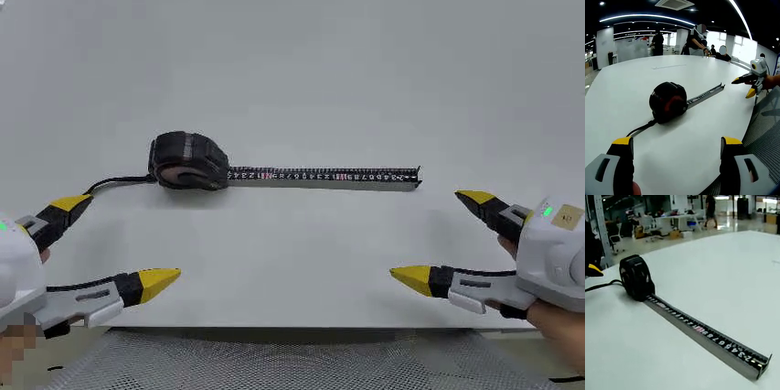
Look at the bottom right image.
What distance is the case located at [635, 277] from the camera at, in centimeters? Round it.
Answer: About 33 cm.
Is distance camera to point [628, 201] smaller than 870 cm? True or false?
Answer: True.
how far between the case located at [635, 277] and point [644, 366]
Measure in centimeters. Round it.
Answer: About 19 cm.
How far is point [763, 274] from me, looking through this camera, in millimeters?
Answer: About 382 mm.
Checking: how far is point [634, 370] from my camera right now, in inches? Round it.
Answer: About 7 in.
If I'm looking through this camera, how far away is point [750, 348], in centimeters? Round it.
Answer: About 19 cm.
